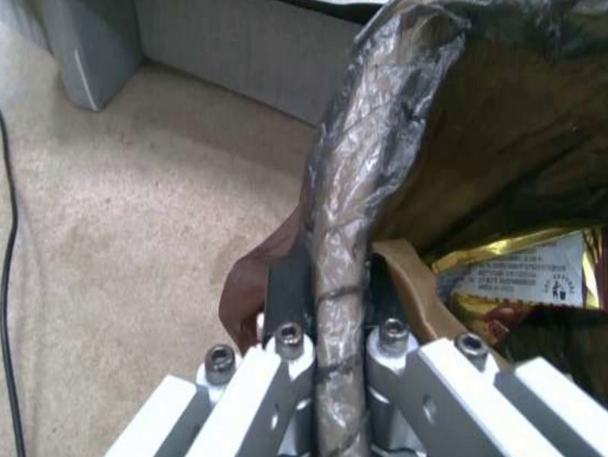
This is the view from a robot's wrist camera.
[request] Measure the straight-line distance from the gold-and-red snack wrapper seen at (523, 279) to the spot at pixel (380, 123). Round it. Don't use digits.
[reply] thirteen centimetres
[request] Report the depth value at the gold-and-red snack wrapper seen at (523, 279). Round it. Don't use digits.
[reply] nineteen centimetres
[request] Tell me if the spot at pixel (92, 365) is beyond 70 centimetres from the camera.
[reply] no
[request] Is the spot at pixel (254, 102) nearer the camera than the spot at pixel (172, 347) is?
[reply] no
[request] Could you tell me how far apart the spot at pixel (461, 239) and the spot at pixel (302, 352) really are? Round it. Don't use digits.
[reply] fifteen centimetres
